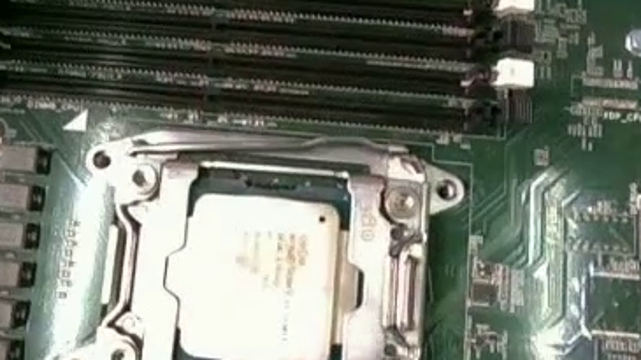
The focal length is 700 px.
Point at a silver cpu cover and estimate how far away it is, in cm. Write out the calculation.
Pixel: (252, 281)
Edge pixels: (109, 274), (424, 290)
Span in pixels = sqrt((424 - 109)^2 + (290 - 274)^2) = 315 px
Real span ≈ 8.2 cm
Depth = focal length * real span / span in pixels = 700 * 8.2 / 315 = 18.2 cm
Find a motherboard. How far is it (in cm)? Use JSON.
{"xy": [95, 197], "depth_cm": 19.1}
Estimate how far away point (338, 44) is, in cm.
19.4
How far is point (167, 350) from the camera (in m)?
0.17
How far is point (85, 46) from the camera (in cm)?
19.6
